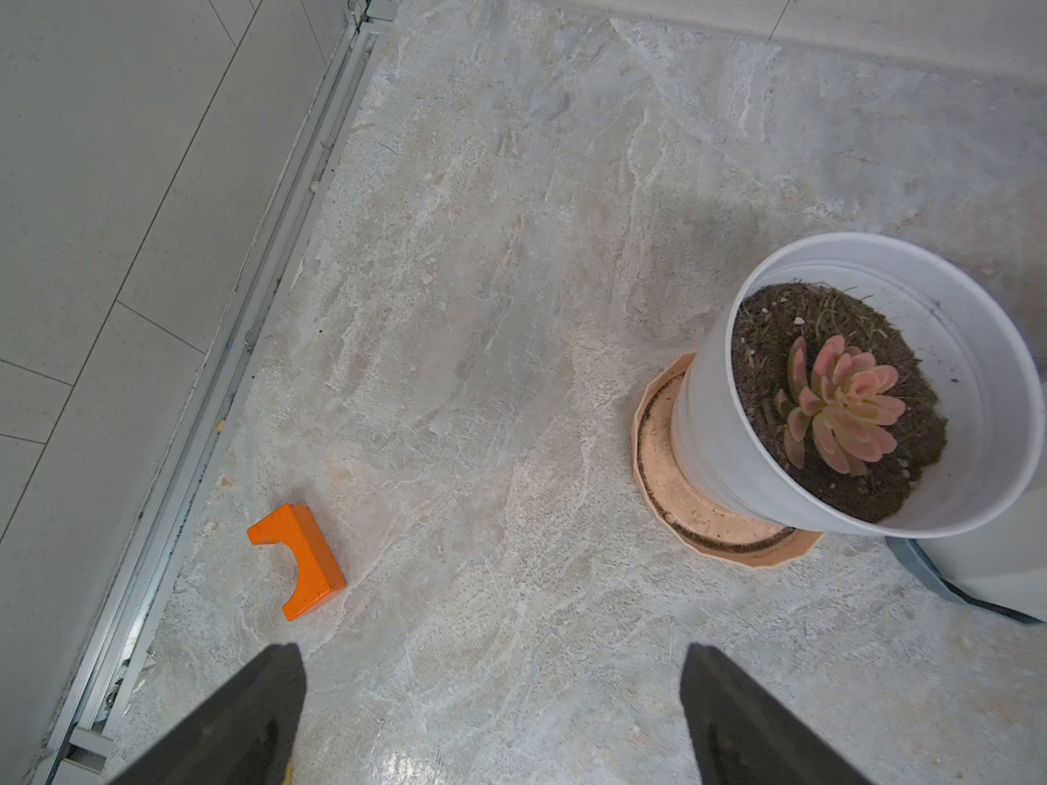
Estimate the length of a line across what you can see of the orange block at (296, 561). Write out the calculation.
True size ≈ 5.8 cm
Opposite edges: (272, 513), (318, 603)
Size in pixels = √((318 - 272)² + (603 - 513)²) = 101 px
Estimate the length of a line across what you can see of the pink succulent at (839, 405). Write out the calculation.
True size ≈ 5.5 cm
Opposite edges: (832, 468), (847, 347)
Size in pixels = √((847 - 832)² + (468 - 347)²) = 122 px
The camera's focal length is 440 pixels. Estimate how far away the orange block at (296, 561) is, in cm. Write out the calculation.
Distance = focal length · true size / size in pixels = 440 · 5.8 / 101 = 25.3 cm
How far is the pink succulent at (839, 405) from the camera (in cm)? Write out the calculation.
Distance = focal length · true size / size in pixels = 440 · 5.5 / 122 = 19.8 cm
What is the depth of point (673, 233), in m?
0.35
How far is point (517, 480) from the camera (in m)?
0.30
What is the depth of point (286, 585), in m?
0.29
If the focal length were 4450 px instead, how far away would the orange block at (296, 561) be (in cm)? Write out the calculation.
Distance = focal length · true size / size in pixels = 4450 · 5.8 / 101 = 255.5 cm
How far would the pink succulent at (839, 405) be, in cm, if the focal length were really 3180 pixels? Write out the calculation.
Distance = focal length · true size / size in pixels = 3180 · 5.5 / 122 = 143.4 cm
